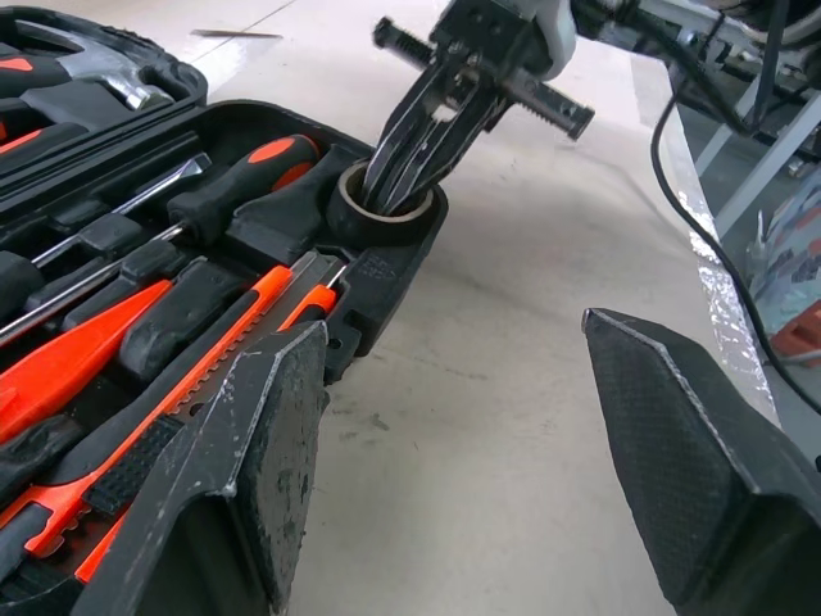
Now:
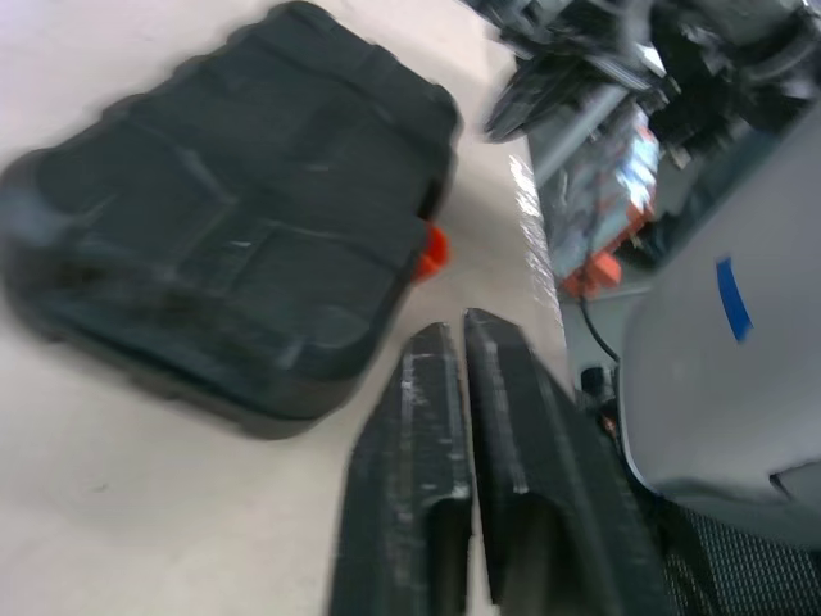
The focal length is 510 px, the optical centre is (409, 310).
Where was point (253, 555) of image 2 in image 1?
out of view
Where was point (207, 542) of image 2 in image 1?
out of view
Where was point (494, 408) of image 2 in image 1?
on the gripper
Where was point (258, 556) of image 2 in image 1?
out of view
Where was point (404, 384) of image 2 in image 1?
on the gripper
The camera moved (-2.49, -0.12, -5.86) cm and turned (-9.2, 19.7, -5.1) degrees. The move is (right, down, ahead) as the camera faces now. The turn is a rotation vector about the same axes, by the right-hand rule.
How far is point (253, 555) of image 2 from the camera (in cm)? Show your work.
Same point in image 1: out of view, so can't triangulate
Depth by eye ≈ 16.7 cm
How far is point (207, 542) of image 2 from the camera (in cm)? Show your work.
Same point in image 1: out of view, so can't triangulate
Depth by eye ≈ 16.2 cm
